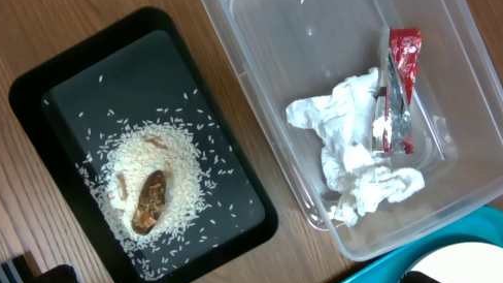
Operator: Looking at the picture, what's the actual width of the black tray seen at column 239, row 217?
(A) 0.193 m
(B) 0.116 m
Robot: (A) 0.193 m
Operator: Give an estimate of the distance between the black tray seen at column 239, row 217 and the rice seen at column 178, row 170.
(A) 0.088 m
(B) 0.184 m
Robot: (A) 0.088 m
Operator: Camera distance of the red wrapper seen at column 399, row 83?
(A) 0.231 m
(B) 0.479 m
(C) 0.333 m
(D) 0.689 m
Robot: (C) 0.333 m
Operator: How far is the rice seen at column 178, row 170 from where the picture was taken?
(A) 0.191 m
(B) 0.749 m
(C) 0.378 m
Robot: (C) 0.378 m
Operator: length the black tray seen at column 239, row 217 please
(A) 0.137 m
(B) 0.096 m
(C) 0.282 m
(D) 0.196 m
Robot: (C) 0.282 m
Operator: Which one is farther, camera-wise: the black tray seen at column 239, row 217 or the napkin seen at column 353, row 155?
(A) the black tray
(B) the napkin
Robot: (A) the black tray
